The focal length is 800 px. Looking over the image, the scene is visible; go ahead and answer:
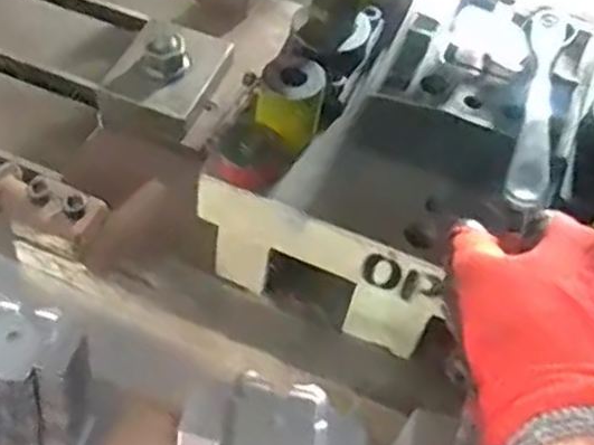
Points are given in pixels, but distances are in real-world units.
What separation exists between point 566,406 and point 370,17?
1.137 ft

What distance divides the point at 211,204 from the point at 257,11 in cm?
28.6

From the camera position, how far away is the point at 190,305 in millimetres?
577

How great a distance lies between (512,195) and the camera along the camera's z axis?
0.398 meters

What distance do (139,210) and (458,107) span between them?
10.03 inches

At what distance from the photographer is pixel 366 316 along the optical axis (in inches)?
21.82

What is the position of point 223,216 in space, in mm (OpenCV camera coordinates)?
(-52, -6, 534)

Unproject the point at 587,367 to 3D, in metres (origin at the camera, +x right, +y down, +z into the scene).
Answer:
(0.103, 0.051, 0.318)

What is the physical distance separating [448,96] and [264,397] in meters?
0.210

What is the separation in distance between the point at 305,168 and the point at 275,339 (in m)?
0.136

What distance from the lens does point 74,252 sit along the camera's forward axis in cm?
56.2

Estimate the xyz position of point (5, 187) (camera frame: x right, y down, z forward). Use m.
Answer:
(-0.223, -0.027, 0.582)

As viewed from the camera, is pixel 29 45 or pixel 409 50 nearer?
pixel 409 50

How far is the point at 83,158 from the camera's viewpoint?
2.156 ft

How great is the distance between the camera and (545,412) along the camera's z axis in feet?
1.018

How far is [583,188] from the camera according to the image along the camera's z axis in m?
0.556

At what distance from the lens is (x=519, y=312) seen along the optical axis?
33.5 centimetres

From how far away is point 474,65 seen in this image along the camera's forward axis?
1.692 feet

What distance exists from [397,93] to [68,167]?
302 millimetres
